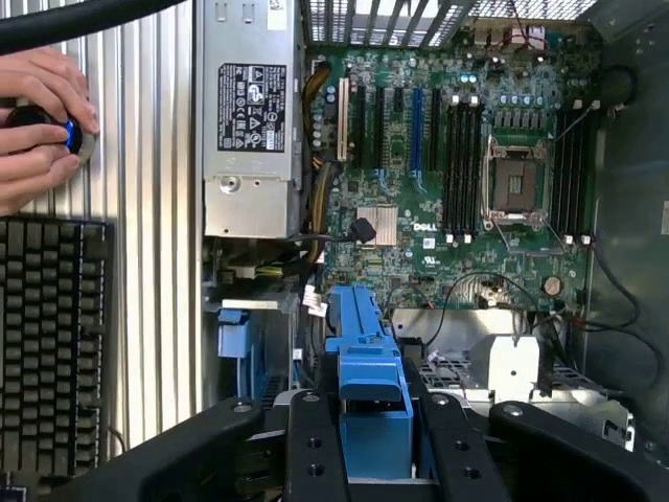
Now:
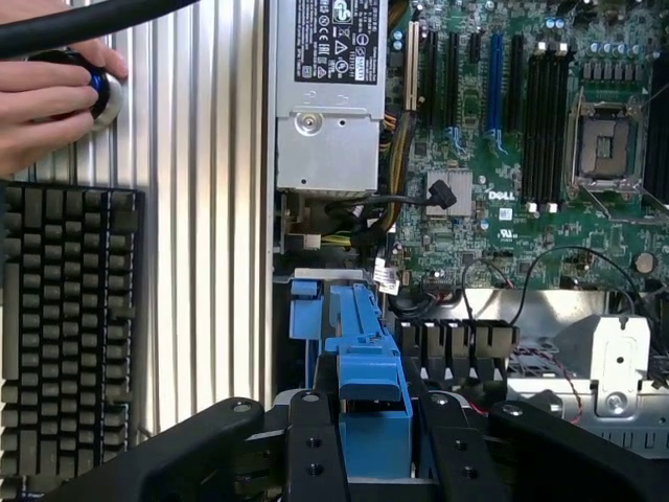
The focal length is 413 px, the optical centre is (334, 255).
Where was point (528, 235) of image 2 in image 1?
[449, 262]
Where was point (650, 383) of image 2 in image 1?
[538, 392]
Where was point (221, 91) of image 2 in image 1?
[180, 135]
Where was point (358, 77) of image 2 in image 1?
[268, 147]
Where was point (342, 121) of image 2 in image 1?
[257, 182]
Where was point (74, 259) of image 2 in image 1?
[51, 283]
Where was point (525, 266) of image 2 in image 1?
[446, 288]
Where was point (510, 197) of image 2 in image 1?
[433, 228]
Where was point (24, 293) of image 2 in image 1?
[8, 312]
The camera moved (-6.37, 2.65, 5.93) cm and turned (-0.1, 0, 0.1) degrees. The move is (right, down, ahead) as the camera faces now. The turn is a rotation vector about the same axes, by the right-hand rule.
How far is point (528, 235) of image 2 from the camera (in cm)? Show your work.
Same point in image 1: (449, 262)
Lens distortion: small
With the camera's turn undone = (449, 262) rotated by (0.1, 0, -0.1) degrees = (449, 261)
Shift in x = 449 - 528 = -79 px
Pixels from centre = 449 - 334 = 115 px
Depth = (focal length * move right - pixels from centre * move ahead) / shift = (413 * (-6.37) - 115 * 5.93) / (-79) = (-2630.81 - 681.95) / (-79) = -3312.76 / (-79) = 41.9 cm
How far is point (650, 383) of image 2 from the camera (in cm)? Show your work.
Same point in image 1: (538, 392)
Lens distortion: small
With the camera's turn undone = (538, 392) rotated by (0.1, 0, -0.1) degrees = (538, 391)
Shift in x = 538 - 650 = -112 px
Pixels from centre = 538 - 334 = 204 px
Depth = (focal length * move right - pixels from centre * move ahead) / shift = (413 * (-6.37) - 204 * 5.93) / (-112) = (-2630.81 - 1209.72) / (-112) = -3840.53 / (-112) = 34.3 cm
